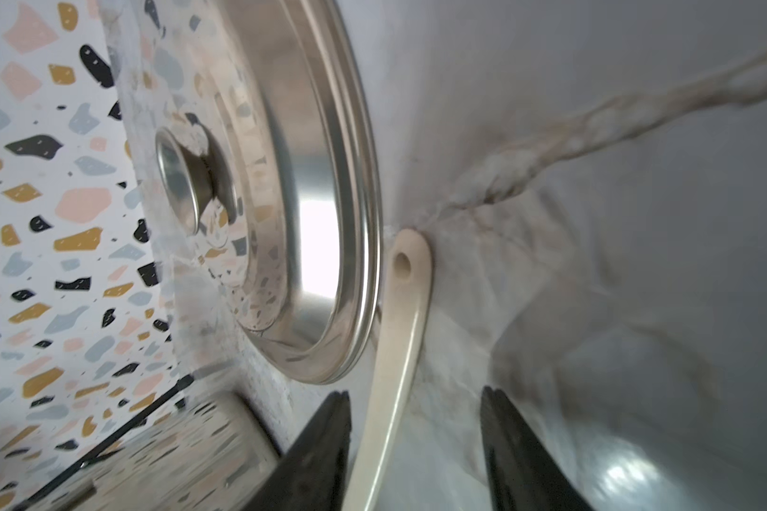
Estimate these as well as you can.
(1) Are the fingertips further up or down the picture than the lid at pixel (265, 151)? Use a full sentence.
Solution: The fingertips are further down in the picture.
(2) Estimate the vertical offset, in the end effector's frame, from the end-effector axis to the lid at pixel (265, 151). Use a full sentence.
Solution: For the arm to point straight at the lid at pixel (265, 151), its up/down shift in the gripper's own frame is 5.4 cm up.
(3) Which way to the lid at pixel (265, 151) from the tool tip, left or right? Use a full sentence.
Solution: To reach the lid at pixel (265, 151), the hand has to go left.
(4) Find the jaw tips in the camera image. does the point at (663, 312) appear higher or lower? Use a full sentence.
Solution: In the camera image, the point at (663, 312) appears higher than the jaw tips.
